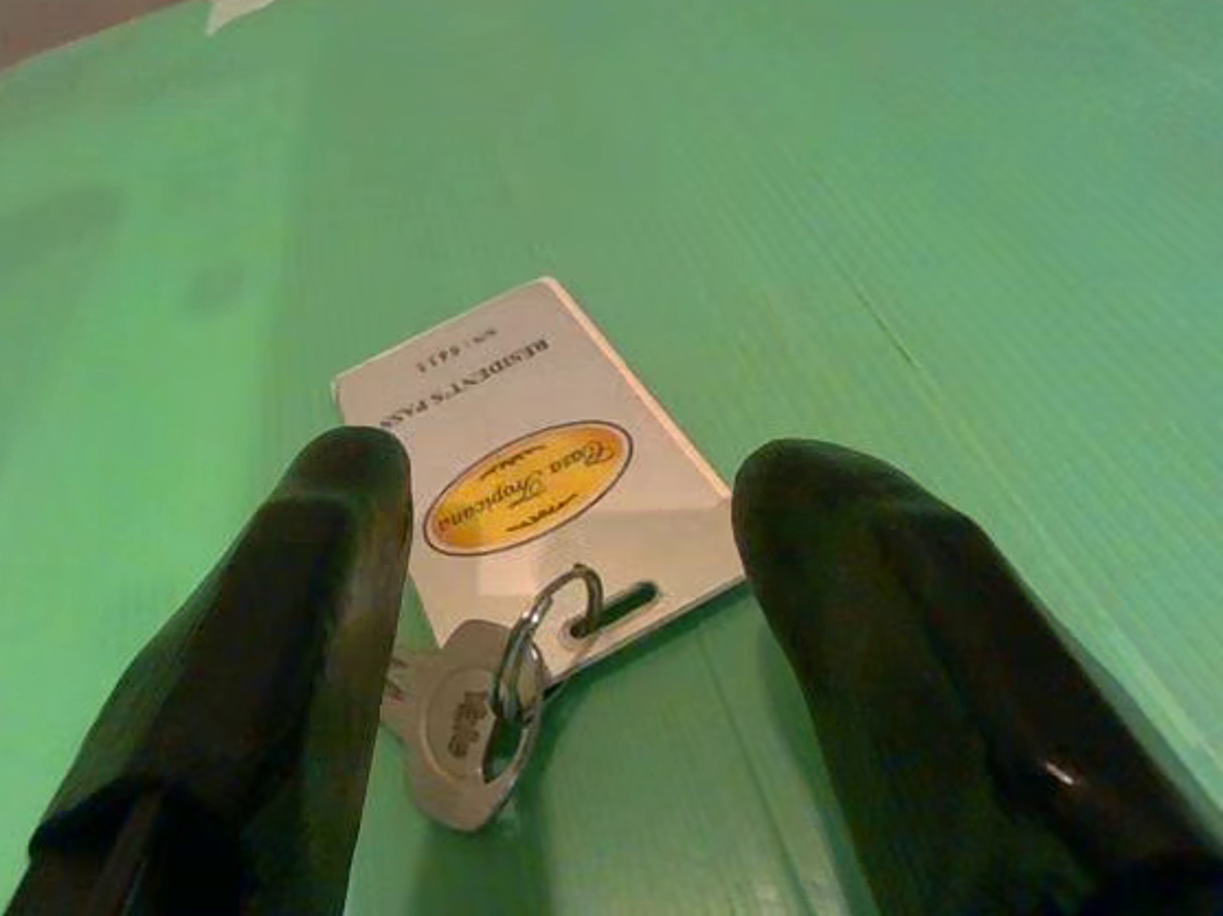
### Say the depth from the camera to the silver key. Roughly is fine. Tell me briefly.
131 millimeters or so.

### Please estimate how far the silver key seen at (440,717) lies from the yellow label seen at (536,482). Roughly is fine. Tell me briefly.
~46 millimeters

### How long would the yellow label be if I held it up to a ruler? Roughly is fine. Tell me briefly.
That's around 40 millimeters.

